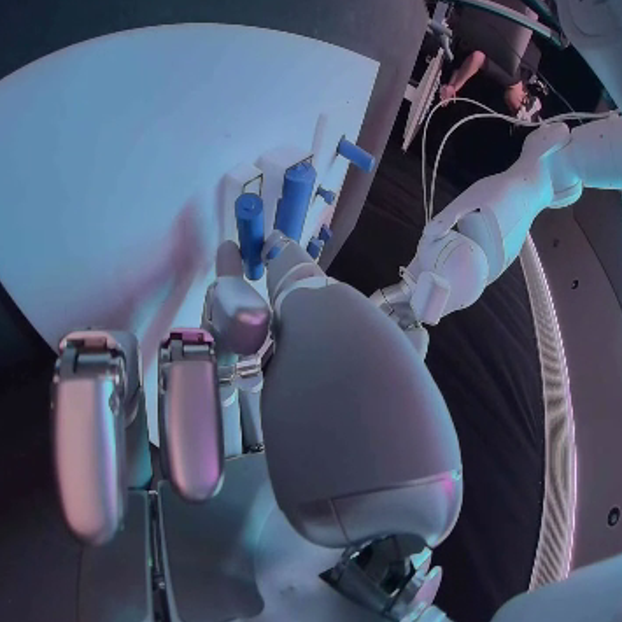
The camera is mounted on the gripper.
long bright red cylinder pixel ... Long bright red cylinder not visible
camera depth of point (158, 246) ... 9.7 cm
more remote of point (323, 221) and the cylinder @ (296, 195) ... Point (323, 221)
